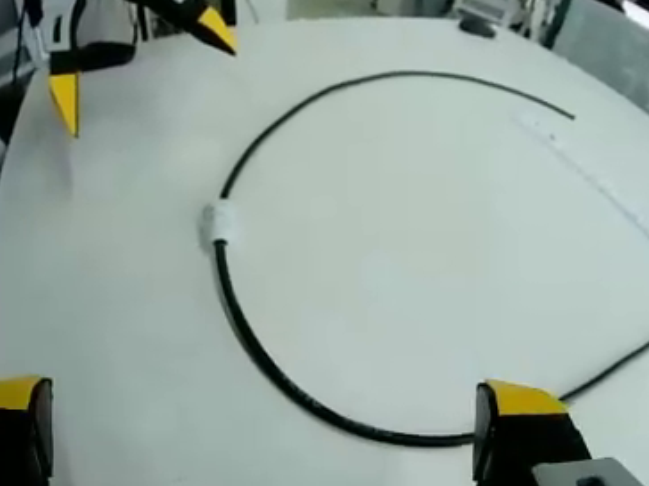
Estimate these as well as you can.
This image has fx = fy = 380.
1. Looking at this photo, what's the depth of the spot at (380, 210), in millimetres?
279
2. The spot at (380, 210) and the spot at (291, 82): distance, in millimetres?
239
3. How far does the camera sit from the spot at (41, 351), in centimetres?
16.1
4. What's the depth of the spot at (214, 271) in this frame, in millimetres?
222
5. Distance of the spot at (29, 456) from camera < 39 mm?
no
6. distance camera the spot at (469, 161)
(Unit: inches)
13.6
